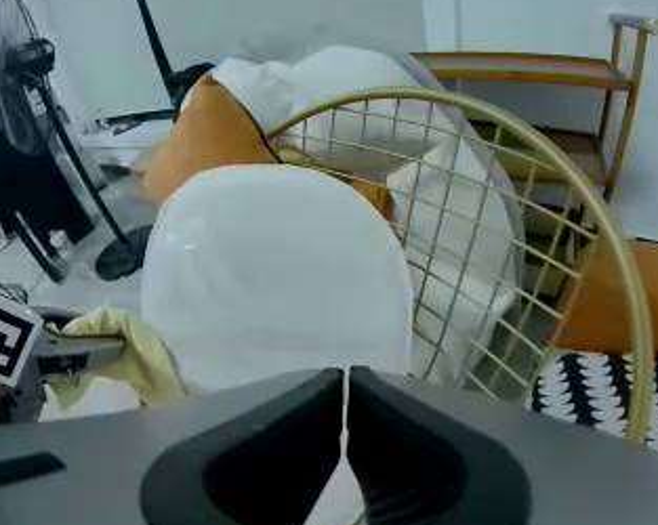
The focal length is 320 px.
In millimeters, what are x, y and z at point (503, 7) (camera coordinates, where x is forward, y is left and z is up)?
(644, -492, 716)

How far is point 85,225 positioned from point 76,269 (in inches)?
17.47

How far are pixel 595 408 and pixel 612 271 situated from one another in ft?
0.636

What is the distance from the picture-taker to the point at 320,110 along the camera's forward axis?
359 millimetres

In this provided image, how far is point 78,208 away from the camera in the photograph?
182.7 centimetres

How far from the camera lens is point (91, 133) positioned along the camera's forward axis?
9.148 feet

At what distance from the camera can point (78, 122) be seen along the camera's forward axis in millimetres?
2746

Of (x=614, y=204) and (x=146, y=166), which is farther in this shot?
(x=146, y=166)

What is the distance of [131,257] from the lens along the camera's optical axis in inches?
61.46

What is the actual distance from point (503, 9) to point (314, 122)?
0.769 metres

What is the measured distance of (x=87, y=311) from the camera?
1.381 metres

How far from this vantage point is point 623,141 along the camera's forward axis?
0.487m

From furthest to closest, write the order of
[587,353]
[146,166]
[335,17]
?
[146,166] → [335,17] → [587,353]

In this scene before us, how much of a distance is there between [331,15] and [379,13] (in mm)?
218

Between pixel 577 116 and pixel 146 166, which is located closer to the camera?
pixel 577 116

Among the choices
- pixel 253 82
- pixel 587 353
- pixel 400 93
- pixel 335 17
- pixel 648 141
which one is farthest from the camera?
pixel 335 17

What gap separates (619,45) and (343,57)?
2.483 feet

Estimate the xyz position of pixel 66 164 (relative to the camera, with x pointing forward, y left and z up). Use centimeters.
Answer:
(203.8, 207.3, 68.8)

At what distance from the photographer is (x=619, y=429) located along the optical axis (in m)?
0.307

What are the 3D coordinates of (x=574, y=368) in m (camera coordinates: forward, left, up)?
(0.395, -0.363, -0.172)

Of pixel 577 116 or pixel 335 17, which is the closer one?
pixel 577 116

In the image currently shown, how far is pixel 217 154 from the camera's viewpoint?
0.329 m

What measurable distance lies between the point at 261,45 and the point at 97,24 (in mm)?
2545
